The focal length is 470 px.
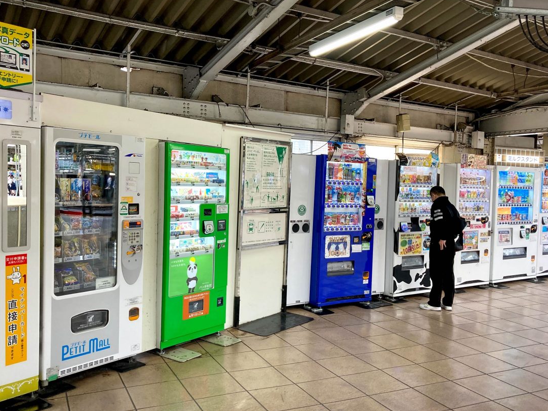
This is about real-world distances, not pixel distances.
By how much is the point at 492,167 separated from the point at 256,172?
4.85 meters

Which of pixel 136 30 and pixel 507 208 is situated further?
pixel 507 208

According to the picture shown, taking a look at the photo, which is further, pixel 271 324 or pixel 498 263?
pixel 498 263

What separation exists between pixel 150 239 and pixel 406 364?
2778 mm

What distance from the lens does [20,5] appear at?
5.11 meters

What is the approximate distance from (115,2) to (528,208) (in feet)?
25.7

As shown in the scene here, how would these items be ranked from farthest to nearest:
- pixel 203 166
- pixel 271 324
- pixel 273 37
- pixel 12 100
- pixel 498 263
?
1. pixel 498 263
2. pixel 273 37
3. pixel 271 324
4. pixel 203 166
5. pixel 12 100

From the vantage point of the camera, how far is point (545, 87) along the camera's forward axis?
9072mm

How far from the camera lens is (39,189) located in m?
3.58

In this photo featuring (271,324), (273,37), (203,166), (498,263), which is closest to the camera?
(203,166)

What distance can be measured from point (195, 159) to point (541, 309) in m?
5.58

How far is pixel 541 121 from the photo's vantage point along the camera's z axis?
1003cm

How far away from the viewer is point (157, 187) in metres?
4.62

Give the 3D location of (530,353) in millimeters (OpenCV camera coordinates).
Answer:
(2744, 1588, 5117)

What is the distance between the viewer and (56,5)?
5.28 meters

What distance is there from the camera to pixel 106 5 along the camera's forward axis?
220 inches

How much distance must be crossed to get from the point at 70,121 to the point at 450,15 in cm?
559

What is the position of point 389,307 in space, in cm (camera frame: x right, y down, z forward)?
(166, 147, 683)

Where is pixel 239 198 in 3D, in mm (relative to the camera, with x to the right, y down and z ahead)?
(-398, -84, 5452)

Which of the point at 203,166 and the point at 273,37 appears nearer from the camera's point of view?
the point at 203,166

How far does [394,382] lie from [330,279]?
2465mm

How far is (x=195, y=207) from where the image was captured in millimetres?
4815

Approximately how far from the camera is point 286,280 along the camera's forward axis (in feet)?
20.3
